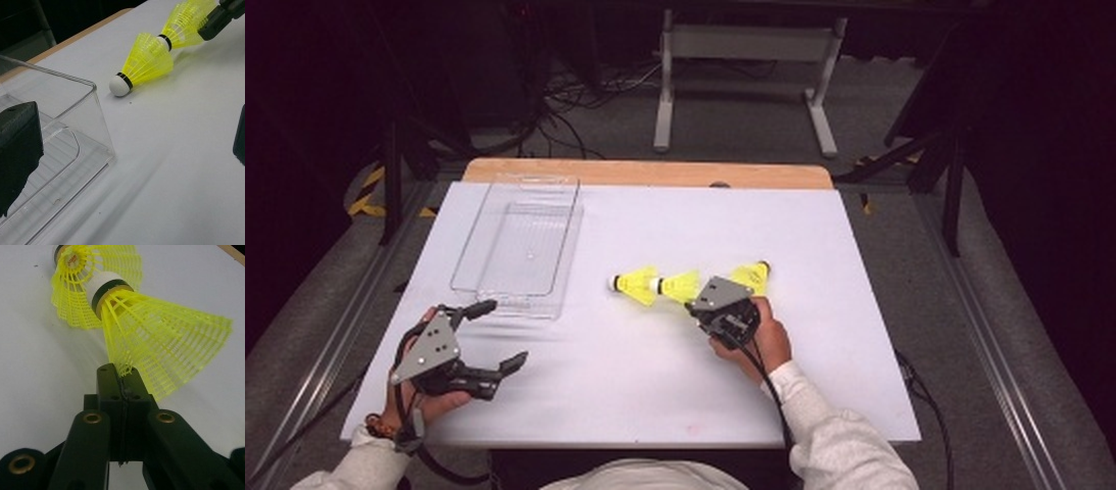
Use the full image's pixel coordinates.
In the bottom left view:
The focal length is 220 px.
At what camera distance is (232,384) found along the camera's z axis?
0.19m

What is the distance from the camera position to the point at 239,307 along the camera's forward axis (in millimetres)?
258

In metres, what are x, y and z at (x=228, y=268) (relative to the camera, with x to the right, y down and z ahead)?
(0.138, -0.130, 0.306)

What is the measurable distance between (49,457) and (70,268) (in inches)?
6.08

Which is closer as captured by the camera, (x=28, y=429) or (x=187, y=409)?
(x=28, y=429)

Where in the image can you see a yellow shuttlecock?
(167, 345)

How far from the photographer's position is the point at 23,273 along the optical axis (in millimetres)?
175

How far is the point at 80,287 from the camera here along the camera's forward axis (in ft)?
0.57

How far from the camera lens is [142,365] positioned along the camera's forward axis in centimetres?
12.8

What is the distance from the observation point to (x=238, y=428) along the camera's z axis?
164mm

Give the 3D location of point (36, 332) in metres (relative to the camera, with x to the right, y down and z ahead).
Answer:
(-0.060, -0.025, 0.148)

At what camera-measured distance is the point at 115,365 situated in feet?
0.36

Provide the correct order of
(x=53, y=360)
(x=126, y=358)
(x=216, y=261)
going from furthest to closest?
1. (x=216, y=261)
2. (x=53, y=360)
3. (x=126, y=358)

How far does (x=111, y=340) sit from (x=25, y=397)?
0.06 metres

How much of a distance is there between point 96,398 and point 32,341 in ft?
0.26

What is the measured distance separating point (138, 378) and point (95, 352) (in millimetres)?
67

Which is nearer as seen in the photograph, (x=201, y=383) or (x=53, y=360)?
(x=53, y=360)

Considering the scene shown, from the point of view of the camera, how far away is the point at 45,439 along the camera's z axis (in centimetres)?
11.3
